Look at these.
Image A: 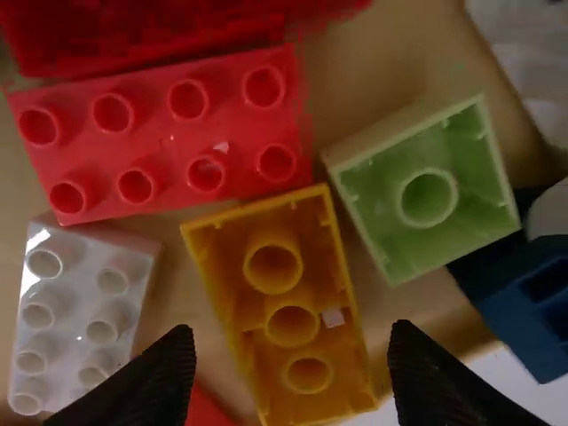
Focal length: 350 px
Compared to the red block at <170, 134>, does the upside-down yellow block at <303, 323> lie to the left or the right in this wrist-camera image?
Right.
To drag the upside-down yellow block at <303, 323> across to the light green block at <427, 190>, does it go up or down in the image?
Up.
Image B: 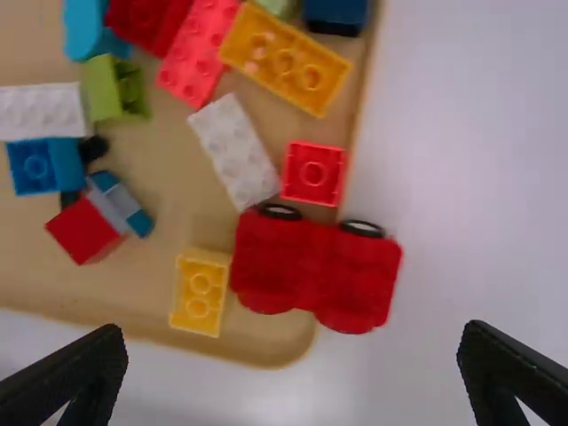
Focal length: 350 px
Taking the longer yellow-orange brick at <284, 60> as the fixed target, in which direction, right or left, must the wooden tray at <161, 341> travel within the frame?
Right.
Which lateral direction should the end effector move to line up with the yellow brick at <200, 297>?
Left.
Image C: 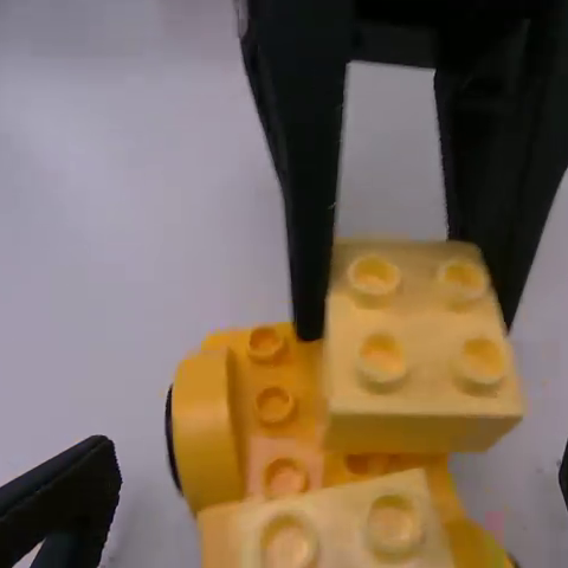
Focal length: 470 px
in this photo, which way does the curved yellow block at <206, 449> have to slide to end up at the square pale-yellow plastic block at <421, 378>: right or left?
Right.
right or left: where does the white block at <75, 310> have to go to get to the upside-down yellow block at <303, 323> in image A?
Right.
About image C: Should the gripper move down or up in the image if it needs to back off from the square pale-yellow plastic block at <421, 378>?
Down.
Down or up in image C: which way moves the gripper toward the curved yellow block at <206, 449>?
Up.
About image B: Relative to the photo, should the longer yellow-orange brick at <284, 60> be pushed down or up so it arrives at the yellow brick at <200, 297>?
Down.
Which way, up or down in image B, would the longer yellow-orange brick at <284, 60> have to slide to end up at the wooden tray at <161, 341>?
Down.
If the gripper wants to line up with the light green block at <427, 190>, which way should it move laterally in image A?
Right.
